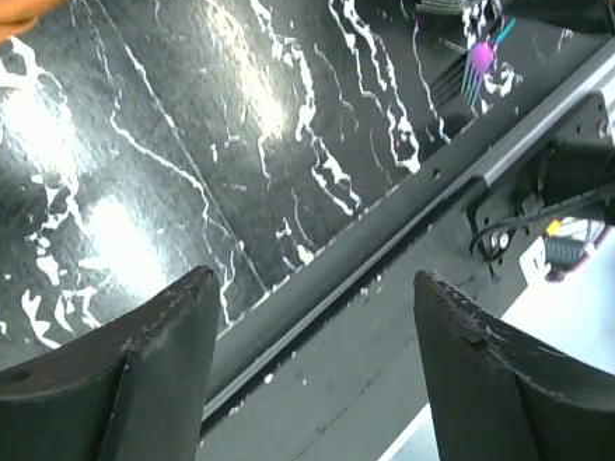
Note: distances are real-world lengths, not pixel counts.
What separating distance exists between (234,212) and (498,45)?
0.822ft

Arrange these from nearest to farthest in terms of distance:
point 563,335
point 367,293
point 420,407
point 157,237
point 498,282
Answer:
1. point 157,237
2. point 367,293
3. point 420,407
4. point 498,282
5. point 563,335

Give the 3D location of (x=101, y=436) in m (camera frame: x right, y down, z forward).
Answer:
(-0.027, 0.027, 0.073)

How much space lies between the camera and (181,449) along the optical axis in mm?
112

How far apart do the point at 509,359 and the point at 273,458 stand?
0.957 ft

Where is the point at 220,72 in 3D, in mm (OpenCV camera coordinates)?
(-46, -85, 291)

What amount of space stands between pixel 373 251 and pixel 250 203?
105 mm

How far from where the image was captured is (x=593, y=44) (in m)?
0.484

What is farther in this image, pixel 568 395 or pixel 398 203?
pixel 398 203

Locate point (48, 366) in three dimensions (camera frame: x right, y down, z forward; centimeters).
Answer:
(-3.8, 2.0, 8.1)

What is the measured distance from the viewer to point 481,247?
42.4cm

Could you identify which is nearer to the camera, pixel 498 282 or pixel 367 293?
pixel 367 293

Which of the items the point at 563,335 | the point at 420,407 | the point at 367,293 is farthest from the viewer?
the point at 563,335

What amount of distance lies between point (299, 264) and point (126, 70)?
0.148 metres

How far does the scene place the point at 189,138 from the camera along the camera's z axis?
0.287m

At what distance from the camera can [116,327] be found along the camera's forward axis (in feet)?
0.330

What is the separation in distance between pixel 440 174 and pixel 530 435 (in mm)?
344

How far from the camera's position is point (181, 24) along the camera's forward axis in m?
0.275

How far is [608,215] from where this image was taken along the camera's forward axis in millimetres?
390

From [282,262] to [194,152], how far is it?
0.283 ft

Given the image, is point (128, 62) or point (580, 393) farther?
point (128, 62)

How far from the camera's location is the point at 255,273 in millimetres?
323

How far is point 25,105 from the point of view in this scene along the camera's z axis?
244 mm
